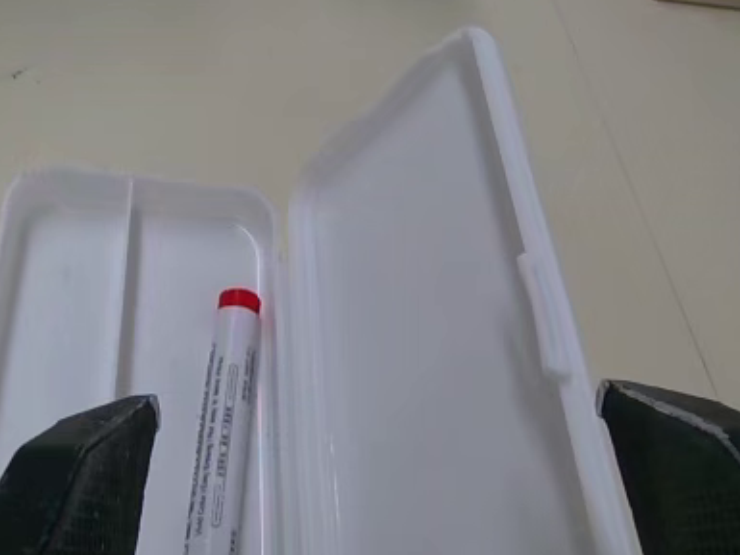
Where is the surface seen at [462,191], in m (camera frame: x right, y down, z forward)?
(0.022, -0.021, 0.189)

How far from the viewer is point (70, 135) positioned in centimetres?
26.4

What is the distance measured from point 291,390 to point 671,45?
31.4cm

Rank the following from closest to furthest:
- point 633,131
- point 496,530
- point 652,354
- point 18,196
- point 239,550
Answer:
point 496,530 < point 239,550 < point 18,196 < point 652,354 < point 633,131

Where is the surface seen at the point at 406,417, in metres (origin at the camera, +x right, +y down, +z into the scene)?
(0.009, 0.035, 0.185)

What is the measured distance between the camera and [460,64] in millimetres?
204

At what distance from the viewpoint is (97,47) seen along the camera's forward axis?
292mm

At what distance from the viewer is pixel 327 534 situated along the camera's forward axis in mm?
204

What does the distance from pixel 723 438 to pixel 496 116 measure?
0.384 ft

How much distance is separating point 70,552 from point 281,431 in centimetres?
15.7

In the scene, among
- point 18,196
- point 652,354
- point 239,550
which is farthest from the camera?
point 652,354

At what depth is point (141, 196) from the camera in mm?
256

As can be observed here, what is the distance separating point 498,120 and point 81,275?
5.35 inches

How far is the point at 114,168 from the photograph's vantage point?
261 mm

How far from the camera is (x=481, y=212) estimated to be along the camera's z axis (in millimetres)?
179

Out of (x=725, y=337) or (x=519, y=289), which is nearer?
(x=519, y=289)

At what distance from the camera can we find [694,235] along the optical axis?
1.121ft

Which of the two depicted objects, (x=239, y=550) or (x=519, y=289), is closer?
(x=519, y=289)

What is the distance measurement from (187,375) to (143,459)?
0.131 m

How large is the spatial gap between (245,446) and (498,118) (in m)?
0.111

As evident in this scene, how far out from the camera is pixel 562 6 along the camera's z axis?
0.415 metres

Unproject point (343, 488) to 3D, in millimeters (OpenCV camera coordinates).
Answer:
(-7, 59, 206)
